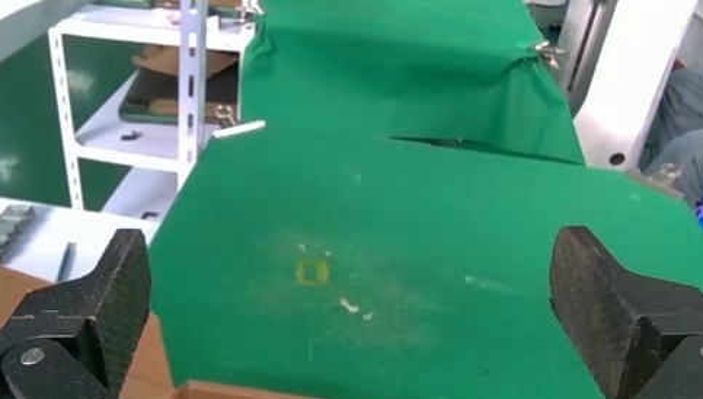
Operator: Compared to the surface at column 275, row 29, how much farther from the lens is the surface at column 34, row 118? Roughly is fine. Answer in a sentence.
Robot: The gap is 3ft.
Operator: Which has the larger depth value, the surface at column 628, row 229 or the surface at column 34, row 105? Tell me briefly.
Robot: Looks like the surface at column 34, row 105.
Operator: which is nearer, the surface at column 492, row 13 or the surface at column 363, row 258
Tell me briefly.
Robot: The surface at column 363, row 258, it seems.
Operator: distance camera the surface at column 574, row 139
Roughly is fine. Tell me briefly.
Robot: Around 4ft.
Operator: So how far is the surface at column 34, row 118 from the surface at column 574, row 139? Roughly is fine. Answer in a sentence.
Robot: That's roughly 6ft.
